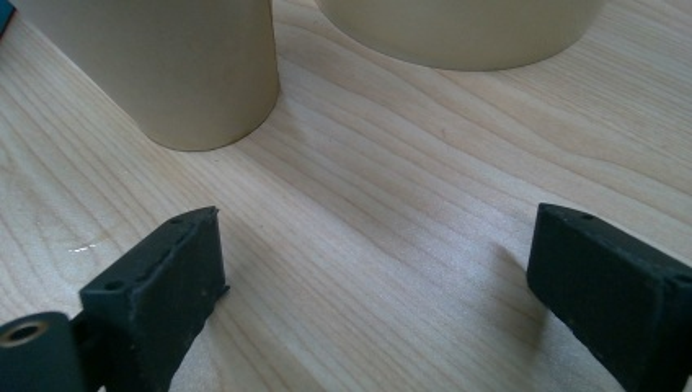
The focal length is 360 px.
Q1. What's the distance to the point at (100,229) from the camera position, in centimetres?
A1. 10.6 cm

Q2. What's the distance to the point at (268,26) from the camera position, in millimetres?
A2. 106 mm

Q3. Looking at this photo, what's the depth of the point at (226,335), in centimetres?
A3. 9.2 cm

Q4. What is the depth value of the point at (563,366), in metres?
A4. 0.089 m

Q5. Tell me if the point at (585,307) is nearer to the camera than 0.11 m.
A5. yes

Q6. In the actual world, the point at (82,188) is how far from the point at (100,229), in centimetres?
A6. 1.7 cm

